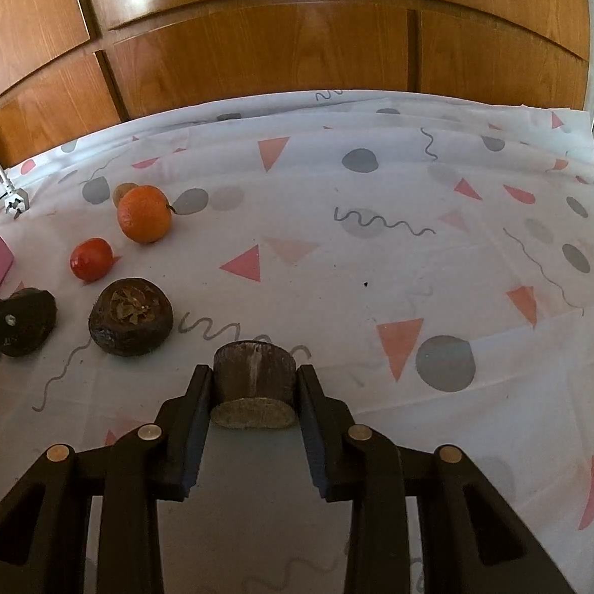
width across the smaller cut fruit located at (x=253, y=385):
28 mm
